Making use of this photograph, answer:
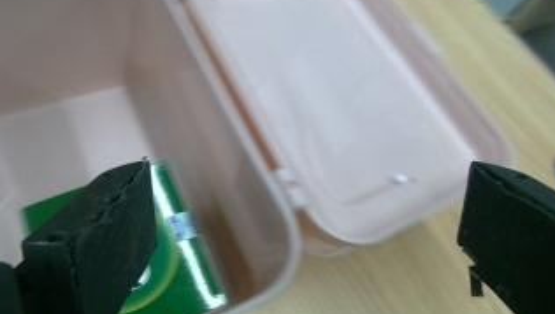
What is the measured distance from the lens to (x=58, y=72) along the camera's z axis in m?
0.286

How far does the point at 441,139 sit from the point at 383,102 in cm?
4.5

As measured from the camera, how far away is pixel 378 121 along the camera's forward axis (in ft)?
0.823

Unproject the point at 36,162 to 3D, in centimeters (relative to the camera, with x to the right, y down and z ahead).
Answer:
(-17.7, 0.4, 27.6)

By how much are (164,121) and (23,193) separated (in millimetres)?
110

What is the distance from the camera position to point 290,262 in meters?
0.151

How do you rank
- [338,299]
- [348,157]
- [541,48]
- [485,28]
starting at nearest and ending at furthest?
[348,157] < [338,299] < [485,28] < [541,48]

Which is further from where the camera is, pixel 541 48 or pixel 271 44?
pixel 541 48

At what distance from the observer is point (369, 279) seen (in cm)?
28.7

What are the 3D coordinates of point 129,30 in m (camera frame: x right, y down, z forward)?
(-0.110, -0.094, 0.280)

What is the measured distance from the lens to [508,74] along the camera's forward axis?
1.450ft

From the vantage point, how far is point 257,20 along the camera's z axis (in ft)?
0.898

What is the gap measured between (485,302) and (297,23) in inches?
10.21

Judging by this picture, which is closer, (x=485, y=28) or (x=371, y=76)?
(x=371, y=76)

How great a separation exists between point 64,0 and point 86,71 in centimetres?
6.3

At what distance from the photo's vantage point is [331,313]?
269mm

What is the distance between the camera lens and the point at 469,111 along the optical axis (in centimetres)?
25.7

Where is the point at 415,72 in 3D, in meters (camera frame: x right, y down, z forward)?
(0.101, -0.062, 0.279)

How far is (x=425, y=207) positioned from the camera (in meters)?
0.206

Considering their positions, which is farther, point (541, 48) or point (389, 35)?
point (541, 48)

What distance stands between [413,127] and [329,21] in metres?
0.104

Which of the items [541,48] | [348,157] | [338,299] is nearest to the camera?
[348,157]

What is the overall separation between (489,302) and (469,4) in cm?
38.0
